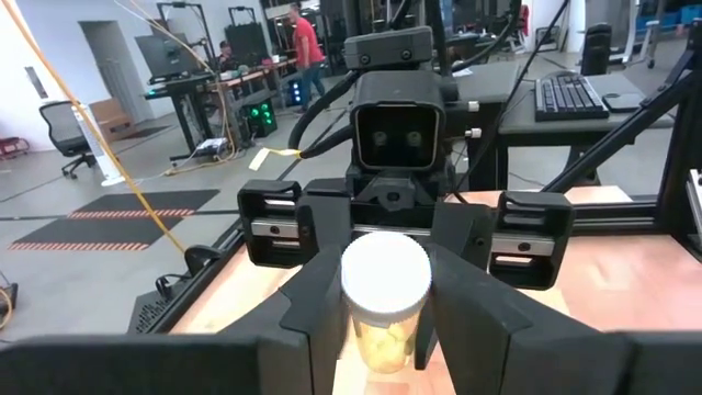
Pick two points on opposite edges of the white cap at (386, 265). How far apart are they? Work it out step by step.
True span ≈ 2.6 cm
Opposite edges: (386, 232), (386, 326)
Apparent span = 326 - 232 = 94 px
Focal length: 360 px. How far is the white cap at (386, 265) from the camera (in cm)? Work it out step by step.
Distance = focal length * true span / apparent span = 360 * 2.6 / 94 = 10.0 cm
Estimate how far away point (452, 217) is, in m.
0.172
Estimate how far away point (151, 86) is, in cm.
397.2
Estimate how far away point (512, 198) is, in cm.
18.0
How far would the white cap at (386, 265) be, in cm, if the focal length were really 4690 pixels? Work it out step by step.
Distance = focal length * true span / apparent span = 4690 * 2.6 / 94 = 129.7 cm
